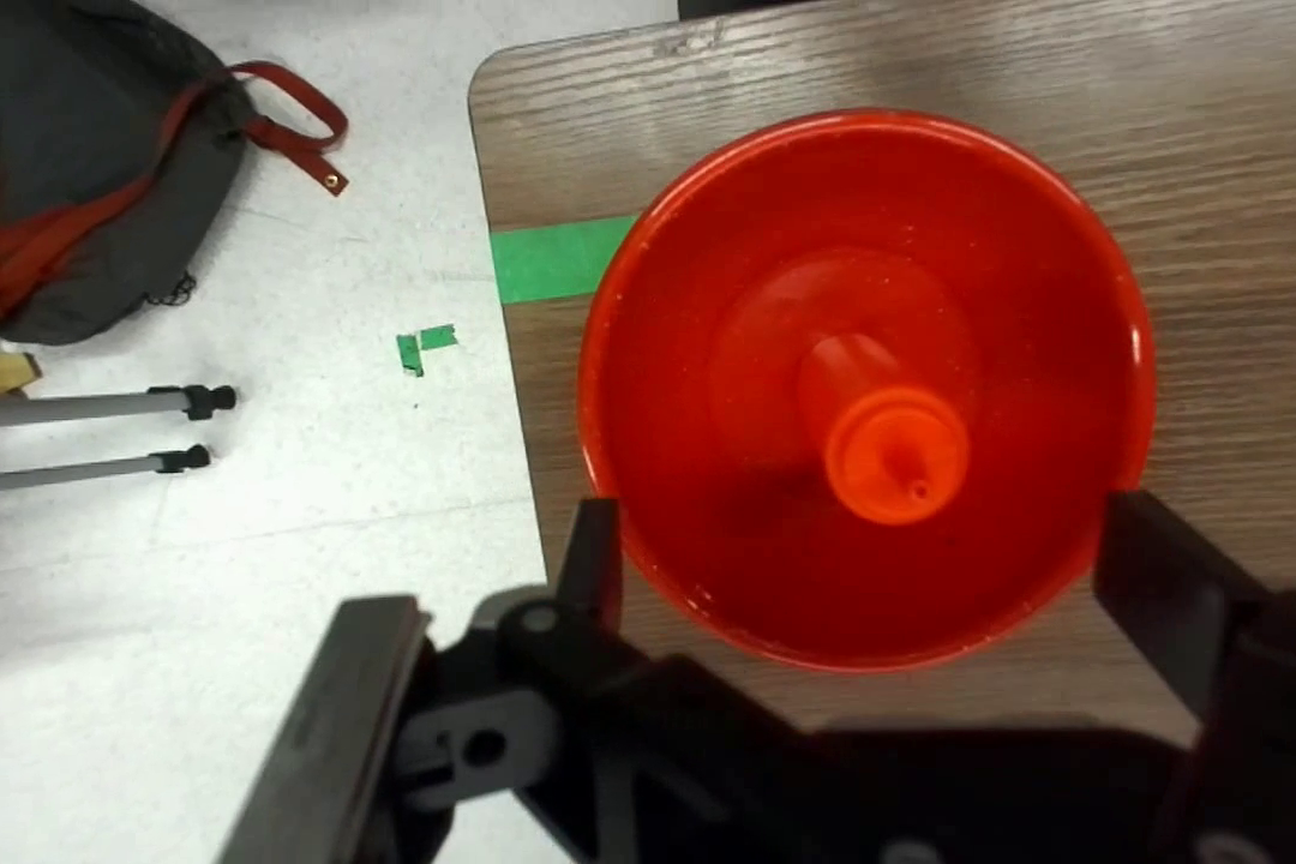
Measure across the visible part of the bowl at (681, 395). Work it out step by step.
Real size ≈ 15.7 cm
Opposite edges: (723, 636), (1005, 144)
Size in pixels = √((1005 - 723)² + (636 - 144)²) = 567 px
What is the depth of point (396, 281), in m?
0.996
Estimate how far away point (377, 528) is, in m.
1.059
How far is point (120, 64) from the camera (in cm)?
90.4
